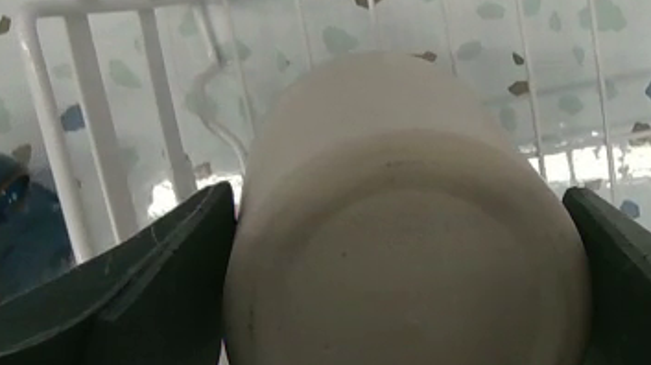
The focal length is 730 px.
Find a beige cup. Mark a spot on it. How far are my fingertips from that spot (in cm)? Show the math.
Where the fingertips would meet: pixel (400, 207), depth ~ 14.9 cm
Beige cup: pixel (406, 284), depth ~ 11.4 cm
Forward = object depth - fingertip depth = 11.4 - 14.9 = -3.5 cm
Right of the fingertips ~ 0.1 cm
Down from the fingertips ~ 0.8 cm
Distance = sqrt(forward**2 + right**2 + down**2) = sqrt((-3.5)**2 + 0.1**2 + 0.8**2) = 3.6 cm
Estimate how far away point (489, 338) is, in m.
0.115
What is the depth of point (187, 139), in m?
0.320
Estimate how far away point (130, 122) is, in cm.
31.8
